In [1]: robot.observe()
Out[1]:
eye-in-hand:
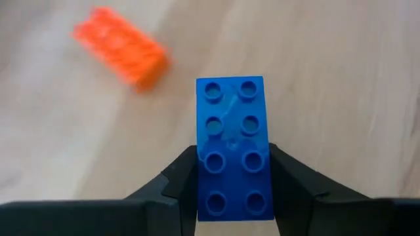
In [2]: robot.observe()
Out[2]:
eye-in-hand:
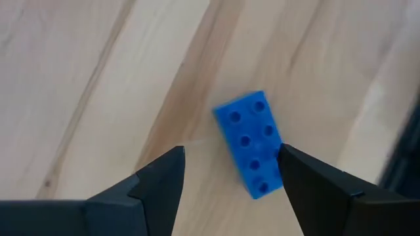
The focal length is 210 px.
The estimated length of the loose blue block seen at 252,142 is 6.5 cm.
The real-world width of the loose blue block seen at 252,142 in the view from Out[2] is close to 3.3 cm.
